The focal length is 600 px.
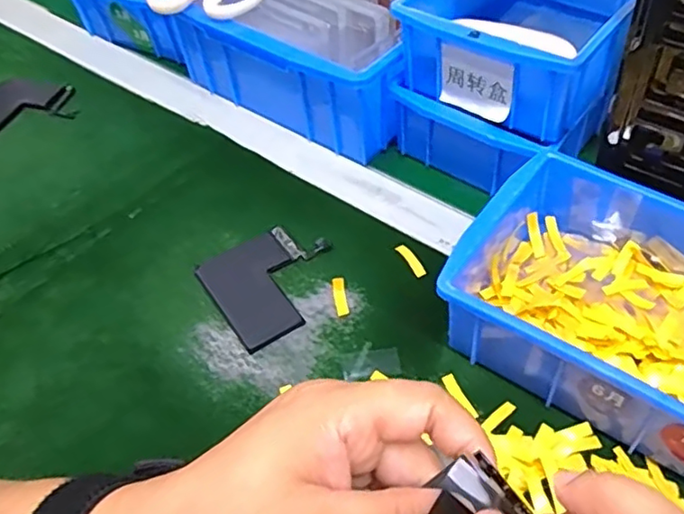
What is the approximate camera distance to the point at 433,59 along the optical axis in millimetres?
391

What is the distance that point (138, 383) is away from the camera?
14.10 inches

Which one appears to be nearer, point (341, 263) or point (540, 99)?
point (540, 99)

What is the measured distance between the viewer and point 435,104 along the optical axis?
16.46 inches

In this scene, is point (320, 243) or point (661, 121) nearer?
point (661, 121)

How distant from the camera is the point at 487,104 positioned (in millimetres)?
390

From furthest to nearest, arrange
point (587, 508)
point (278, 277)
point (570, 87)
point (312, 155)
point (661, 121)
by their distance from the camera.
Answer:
1. point (312, 155)
2. point (278, 277)
3. point (570, 87)
4. point (661, 121)
5. point (587, 508)

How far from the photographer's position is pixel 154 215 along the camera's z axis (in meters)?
0.448

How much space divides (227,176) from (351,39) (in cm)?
15.1

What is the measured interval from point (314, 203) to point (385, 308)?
10.7cm

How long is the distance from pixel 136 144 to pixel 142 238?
0.327 feet

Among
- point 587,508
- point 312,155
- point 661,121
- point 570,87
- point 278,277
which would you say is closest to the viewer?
point 587,508

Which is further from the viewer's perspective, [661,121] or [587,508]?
[661,121]

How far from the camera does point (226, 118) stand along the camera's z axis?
51.9 centimetres

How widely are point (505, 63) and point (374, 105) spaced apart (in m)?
0.110

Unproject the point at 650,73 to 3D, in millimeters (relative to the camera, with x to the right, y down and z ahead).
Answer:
(158, -94, 292)

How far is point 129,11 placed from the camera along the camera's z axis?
0.572m

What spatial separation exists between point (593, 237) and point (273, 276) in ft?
0.689

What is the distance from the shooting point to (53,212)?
451 millimetres

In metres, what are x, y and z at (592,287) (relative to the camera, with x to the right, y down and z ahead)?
(0.150, 0.018, 0.346)

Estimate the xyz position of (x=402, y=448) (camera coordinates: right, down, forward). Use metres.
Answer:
(0.021, 0.066, 0.209)

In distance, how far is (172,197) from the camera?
0.458 meters

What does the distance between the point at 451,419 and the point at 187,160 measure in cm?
34.3
